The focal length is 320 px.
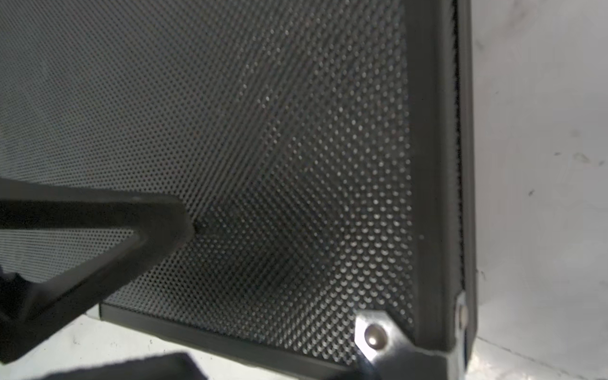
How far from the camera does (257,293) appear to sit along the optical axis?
9.6 centimetres

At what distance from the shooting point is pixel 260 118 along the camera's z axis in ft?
0.307

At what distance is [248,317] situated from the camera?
0.099 meters

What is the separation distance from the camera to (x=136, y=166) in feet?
0.414

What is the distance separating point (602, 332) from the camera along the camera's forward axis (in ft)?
0.307

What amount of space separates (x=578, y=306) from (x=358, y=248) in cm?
8.2

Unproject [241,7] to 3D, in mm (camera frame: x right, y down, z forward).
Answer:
(-17, -48, 97)

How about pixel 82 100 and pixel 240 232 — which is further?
pixel 82 100

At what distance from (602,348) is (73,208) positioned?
166mm

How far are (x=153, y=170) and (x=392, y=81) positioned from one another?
0.090 metres

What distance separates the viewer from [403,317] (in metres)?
0.073

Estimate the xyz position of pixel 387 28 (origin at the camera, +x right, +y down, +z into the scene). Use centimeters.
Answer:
(1.9, -3.5, 7.5)

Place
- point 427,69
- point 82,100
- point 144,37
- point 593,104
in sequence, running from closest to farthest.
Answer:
point 427,69 → point 593,104 → point 144,37 → point 82,100

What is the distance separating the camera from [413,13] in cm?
7.2

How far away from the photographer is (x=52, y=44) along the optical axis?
0.510ft

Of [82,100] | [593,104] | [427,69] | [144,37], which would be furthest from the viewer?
[82,100]

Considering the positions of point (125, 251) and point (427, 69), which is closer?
point (427, 69)

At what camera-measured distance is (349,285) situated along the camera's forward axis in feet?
0.263

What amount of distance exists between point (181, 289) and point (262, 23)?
8.5 centimetres

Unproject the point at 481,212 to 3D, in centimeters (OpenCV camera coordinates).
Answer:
(6.5, 0.8, 11.3)

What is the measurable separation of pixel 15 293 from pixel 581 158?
0.184m
